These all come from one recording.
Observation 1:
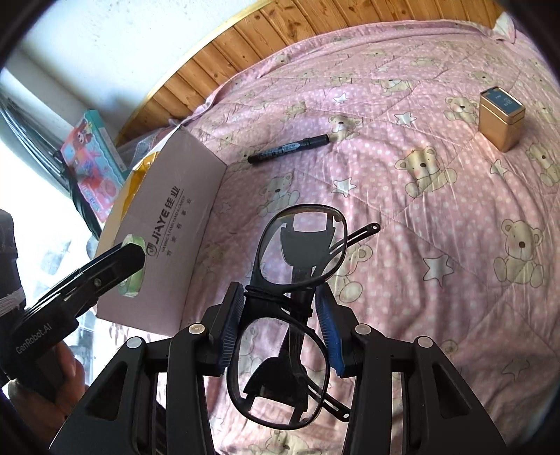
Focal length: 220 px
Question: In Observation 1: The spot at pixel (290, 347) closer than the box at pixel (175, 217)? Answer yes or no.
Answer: Yes

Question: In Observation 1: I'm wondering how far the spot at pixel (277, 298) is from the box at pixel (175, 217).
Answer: 8.6 in

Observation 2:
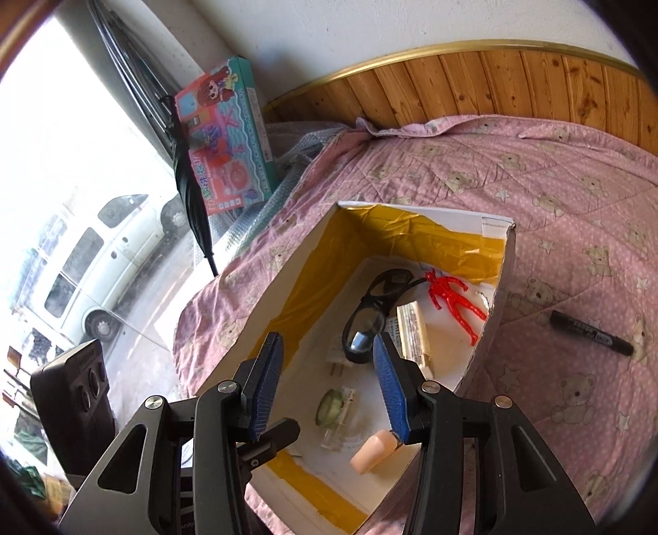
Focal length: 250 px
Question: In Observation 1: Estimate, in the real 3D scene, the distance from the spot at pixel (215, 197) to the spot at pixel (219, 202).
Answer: 0.7 in

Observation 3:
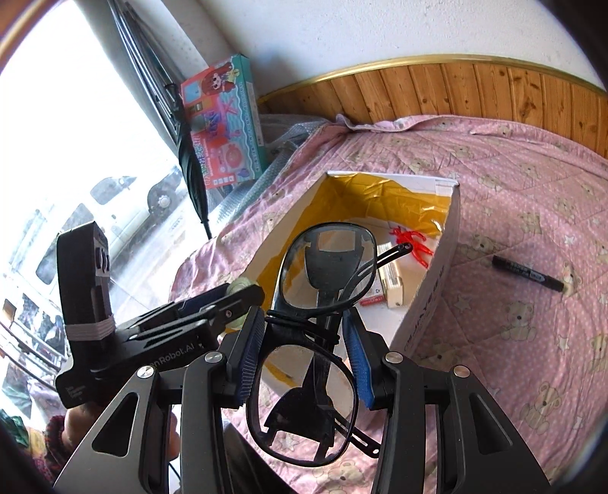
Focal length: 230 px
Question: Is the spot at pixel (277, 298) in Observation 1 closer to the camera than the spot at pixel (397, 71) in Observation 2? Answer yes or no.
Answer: Yes

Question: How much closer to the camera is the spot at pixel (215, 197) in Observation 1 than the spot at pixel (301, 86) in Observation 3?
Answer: 13.8 in

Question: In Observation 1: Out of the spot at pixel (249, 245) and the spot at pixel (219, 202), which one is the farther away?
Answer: The spot at pixel (219, 202)

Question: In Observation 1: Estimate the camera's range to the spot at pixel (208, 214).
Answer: 12.8 in

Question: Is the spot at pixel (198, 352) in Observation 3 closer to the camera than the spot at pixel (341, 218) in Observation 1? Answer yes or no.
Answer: Yes

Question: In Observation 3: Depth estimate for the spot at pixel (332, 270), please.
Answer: 5.0 in

